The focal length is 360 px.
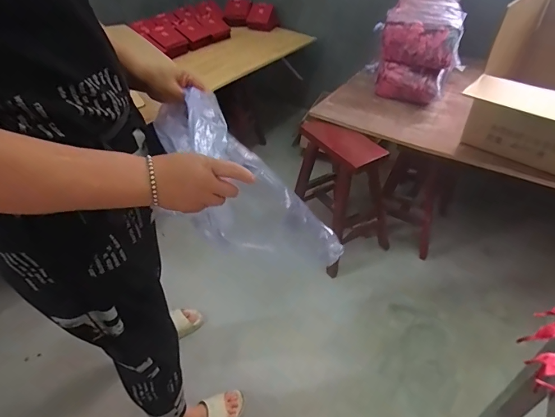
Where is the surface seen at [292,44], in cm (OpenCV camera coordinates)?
(9.1, -95.7, 209.0)

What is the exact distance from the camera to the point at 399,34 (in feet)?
4.352

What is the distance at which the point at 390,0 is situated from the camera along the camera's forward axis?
218.5cm

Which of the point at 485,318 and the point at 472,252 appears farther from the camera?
the point at 472,252

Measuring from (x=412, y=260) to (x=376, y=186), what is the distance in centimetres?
40.3

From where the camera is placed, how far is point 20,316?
4.420 feet

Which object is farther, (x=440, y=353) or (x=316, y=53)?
(x=316, y=53)

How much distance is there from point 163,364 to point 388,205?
1.016 m

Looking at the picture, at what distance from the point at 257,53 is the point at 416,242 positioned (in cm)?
129.4

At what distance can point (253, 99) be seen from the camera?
191.0 centimetres

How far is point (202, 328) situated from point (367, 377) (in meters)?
0.616

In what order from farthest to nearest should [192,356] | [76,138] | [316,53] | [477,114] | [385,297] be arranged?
1. [316,53]
2. [385,297]
3. [192,356]
4. [477,114]
5. [76,138]

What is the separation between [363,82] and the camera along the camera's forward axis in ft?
5.082

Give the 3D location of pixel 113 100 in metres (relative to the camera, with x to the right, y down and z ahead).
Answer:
(-0.231, -0.152, 0.517)

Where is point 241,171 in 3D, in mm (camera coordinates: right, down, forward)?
(-48, -49, 476)

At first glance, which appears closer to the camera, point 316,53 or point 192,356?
point 192,356

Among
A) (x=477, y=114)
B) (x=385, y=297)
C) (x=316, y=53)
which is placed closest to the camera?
(x=477, y=114)

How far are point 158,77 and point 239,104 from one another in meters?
1.302

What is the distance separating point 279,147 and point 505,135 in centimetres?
128.2

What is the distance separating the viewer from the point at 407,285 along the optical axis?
145.5cm

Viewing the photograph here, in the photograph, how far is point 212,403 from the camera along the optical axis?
1.075m

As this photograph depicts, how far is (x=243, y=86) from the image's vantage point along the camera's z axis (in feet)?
5.963

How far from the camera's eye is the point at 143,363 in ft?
2.400
